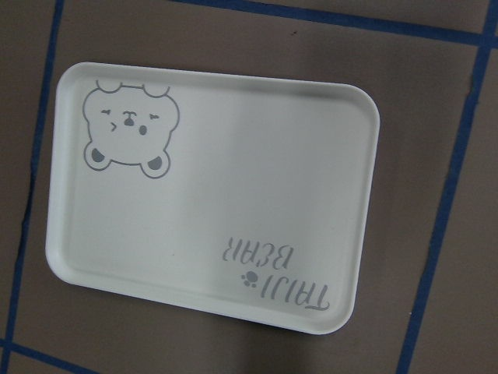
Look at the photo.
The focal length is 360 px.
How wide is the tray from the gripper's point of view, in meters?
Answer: 0.311
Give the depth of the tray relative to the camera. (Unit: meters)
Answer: 0.346
